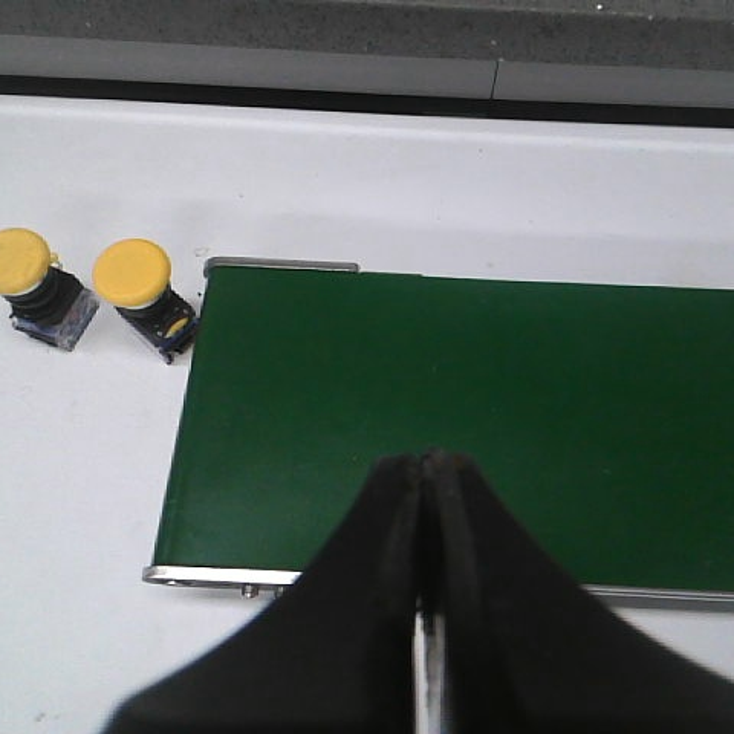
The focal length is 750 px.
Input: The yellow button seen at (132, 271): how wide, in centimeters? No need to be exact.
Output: 4 cm
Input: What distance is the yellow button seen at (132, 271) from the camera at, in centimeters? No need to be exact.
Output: 37 cm
